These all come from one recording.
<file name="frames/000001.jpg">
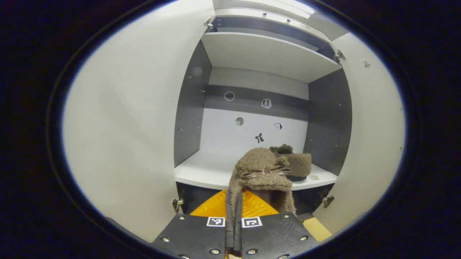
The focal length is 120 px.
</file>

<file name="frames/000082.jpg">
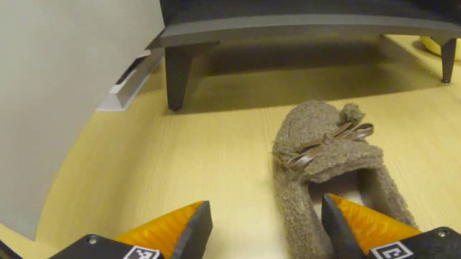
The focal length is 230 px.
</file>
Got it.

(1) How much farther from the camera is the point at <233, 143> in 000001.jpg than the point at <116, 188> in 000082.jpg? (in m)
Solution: 0.233 m
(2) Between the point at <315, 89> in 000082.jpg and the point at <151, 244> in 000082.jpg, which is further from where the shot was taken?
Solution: the point at <315, 89> in 000082.jpg
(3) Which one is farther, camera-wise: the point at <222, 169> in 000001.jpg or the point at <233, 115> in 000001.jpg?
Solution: the point at <233, 115> in 000001.jpg
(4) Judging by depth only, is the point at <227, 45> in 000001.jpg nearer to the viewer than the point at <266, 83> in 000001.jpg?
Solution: yes
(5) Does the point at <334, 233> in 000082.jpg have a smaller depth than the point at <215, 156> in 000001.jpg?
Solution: yes
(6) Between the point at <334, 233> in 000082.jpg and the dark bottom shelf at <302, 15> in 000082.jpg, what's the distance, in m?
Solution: 0.251 m
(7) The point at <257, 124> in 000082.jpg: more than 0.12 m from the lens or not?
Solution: yes
